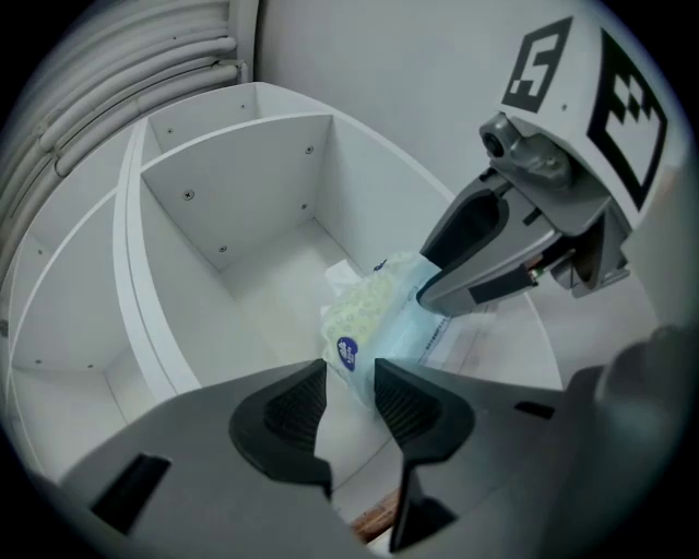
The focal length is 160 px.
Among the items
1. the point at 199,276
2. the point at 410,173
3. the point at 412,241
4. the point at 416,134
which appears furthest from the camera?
the point at 416,134

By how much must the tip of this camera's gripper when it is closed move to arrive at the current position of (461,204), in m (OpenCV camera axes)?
(0.083, -0.114, 0.003)

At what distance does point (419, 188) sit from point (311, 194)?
0.23m

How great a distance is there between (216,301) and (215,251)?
129 mm

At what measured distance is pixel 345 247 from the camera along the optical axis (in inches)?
15.08

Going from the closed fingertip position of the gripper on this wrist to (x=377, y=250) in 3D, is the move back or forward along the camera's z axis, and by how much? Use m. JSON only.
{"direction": "forward", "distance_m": 0.203}

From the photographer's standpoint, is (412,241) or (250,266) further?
(250,266)

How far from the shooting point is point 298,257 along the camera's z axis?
1.160 feet

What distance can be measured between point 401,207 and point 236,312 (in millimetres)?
294

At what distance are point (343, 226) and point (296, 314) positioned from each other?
20.7cm

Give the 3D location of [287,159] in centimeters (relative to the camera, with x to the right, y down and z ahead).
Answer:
(-9.4, -18.2, 21.0)

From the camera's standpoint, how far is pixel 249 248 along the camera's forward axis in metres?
0.31

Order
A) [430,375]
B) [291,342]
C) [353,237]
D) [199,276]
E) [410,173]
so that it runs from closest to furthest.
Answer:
1. [430,375]
2. [199,276]
3. [410,173]
4. [291,342]
5. [353,237]

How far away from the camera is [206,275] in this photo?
0.19 meters

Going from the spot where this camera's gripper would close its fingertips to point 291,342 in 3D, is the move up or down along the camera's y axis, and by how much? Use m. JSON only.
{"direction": "down", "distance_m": 0.067}

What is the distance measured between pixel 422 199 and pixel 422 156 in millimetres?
377

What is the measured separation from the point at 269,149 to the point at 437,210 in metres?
0.23

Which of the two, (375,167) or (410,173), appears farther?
(375,167)

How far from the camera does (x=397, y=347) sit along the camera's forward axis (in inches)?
4.34

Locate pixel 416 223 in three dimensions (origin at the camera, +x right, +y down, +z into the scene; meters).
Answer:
(0.095, -0.079, 0.218)

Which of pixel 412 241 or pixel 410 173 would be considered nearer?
pixel 410 173

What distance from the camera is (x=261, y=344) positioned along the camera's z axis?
0.789 feet

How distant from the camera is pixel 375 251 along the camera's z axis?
12.59 inches

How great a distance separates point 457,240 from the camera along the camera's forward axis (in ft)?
0.42

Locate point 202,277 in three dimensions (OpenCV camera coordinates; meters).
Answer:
(-0.178, -0.002, 0.161)

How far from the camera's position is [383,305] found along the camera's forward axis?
122 mm

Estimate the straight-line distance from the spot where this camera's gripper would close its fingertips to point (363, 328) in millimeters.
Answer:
21
